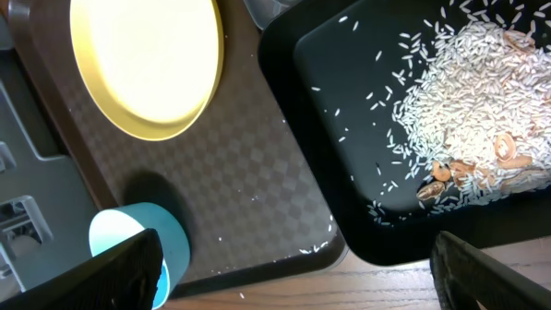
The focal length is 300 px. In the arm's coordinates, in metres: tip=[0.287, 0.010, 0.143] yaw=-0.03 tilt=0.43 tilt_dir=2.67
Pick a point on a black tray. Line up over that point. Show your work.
Black tray: pixel (315, 54)
Where the gripper would land: (370, 147)
Error right in the picture ~ -0.047 m
Error up in the picture ~ 0.070 m
Picture right, in the arm's axes = (cos(yaw), sin(yaw)) = (cos(-0.03), sin(-0.03)) = (1.000, -0.030)
Picture up, in the arm's axes = (-sin(yaw), cos(yaw)) = (0.030, 1.000)
Move = error right * picture right + error up * picture up = -0.047 * (1.000, -0.030) + 0.070 * (0.030, 1.000) = (-0.045, 0.071) m
Target = tip + move = (0.287, 0.010) + (-0.045, 0.071) = (0.242, 0.081) m
Length of the move = sqrt((-0.045)**2 + 0.071**2) = 0.084 m
Lined up before moving (within 0.02 m)? 0.084 >= 0.02, so no
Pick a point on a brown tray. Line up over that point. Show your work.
Brown tray: pixel (226, 174)
Where the gripper would land: (370, 147)
Error right in the picture ~ -0.137 m
Error up in the picture ~ -0.043 m
Picture right, in the arm's axes = (cos(yaw), sin(yaw)) = (cos(-0.03), sin(-0.03)) = (1.000, -0.030)
Picture up, in the arm's axes = (-sin(yaw), cos(yaw)) = (0.030, 1.000)
Move = error right * picture right + error up * picture up = -0.137 * (1.000, -0.030) + (-0.043) * (0.030, 1.000) = (-0.138, -0.039) m
Target = tip + move = (0.287, 0.010) + (-0.138, -0.039) = (0.149, -0.029) m
Length of the move = sqrt((-0.138)**2 + (-0.039)**2) = 0.143 m
Lined up before moving (within 0.02 m)? 0.143 >= 0.02, so no
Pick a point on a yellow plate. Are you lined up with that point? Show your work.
Yellow plate: pixel (146, 24)
Where the gripper would land: (370, 147)
Error right in the picture ~ -0.219 m
Error up in the picture ~ 0.100 m
Picture right, in the arm's axes = (cos(yaw), sin(yaw)) = (cos(-0.03), sin(-0.03)) = (1.000, -0.030)
Picture up, in the arm's axes = (-sin(yaw), cos(yaw)) = (0.030, 1.000)
Move = error right * picture right + error up * picture up = -0.219 * (1.000, -0.030) + 0.100 * (0.030, 1.000) = (-0.216, 0.107) m
Target = tip + move = (0.287, 0.010) + (-0.216, 0.107) = (0.071, 0.117) m
Length of the move = sqrt((-0.216)**2 + 0.107**2) = 0.241 m
Lined up (within 0.02 m)? 0.241 >= 0.02, so no
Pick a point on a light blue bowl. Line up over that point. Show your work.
Light blue bowl: pixel (117, 222)
Where the gripper would land: (370, 147)
Error right in the picture ~ -0.251 m
Error up in the picture ~ -0.101 m
Picture right, in the arm's axes = (cos(yaw), sin(yaw)) = (cos(-0.03), sin(-0.03)) = (1.000, -0.030)
Picture up, in the arm's axes = (-sin(yaw), cos(yaw)) = (0.030, 1.000)
Move = error right * picture right + error up * picture up = -0.251 * (1.000, -0.030) + (-0.101) * (0.030, 1.000) = (-0.254, -0.093) m
Target = tip + move = (0.287, 0.010) + (-0.254, -0.093) = (0.033, -0.083) m
Length of the move = sqrt((-0.254)**2 + (-0.093)**2) = 0.270 m
Lined up before moving (within 0.02 m)? 0.270 >= 0.02, so no
